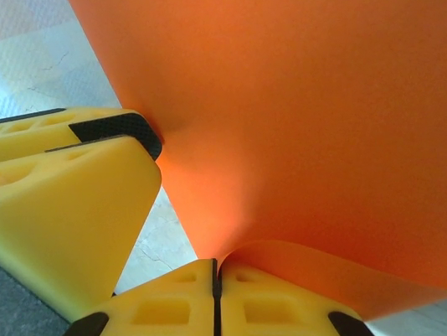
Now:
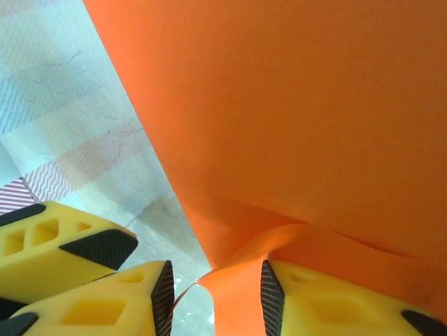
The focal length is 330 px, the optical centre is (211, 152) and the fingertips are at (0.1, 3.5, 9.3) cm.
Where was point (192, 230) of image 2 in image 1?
[178, 221]
